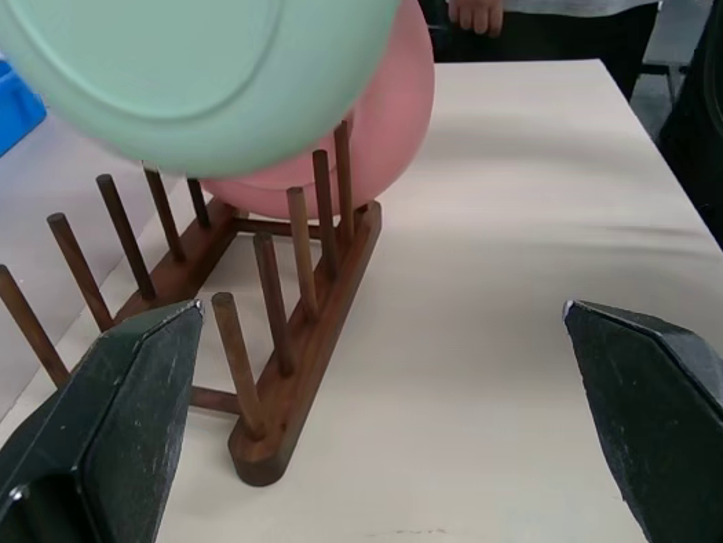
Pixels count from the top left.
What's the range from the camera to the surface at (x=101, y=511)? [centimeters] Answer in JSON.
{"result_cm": 6.0}
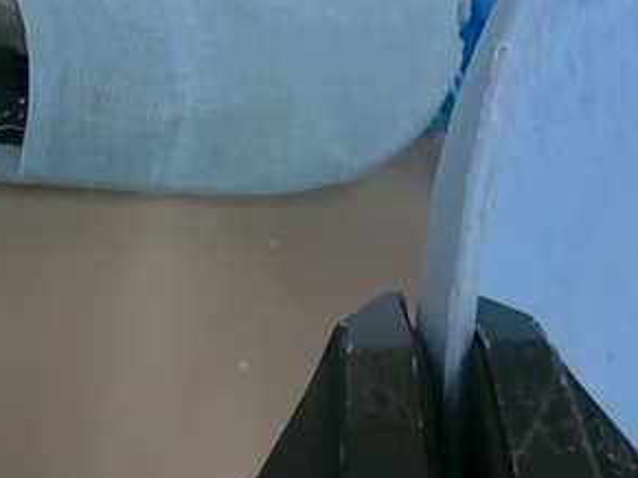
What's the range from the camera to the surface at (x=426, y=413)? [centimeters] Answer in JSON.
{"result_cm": 7.4}
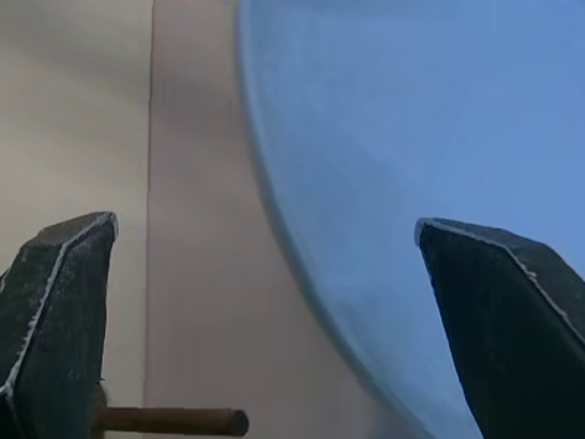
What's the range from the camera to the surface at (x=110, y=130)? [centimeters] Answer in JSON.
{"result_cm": 29.3}
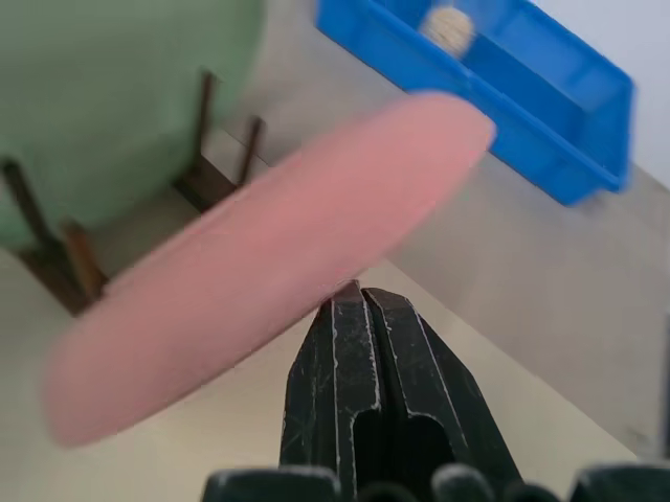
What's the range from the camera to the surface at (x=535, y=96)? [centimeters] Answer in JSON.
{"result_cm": 50.0}
